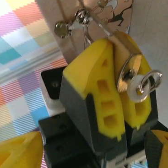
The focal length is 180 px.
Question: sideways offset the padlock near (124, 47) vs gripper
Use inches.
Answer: 0.7 in to the right

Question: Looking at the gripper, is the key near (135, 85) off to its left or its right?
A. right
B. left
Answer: A. right

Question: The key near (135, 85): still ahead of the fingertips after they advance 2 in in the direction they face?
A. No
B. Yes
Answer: A. No

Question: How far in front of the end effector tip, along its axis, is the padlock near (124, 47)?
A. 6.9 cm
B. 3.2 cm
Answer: B. 3.2 cm

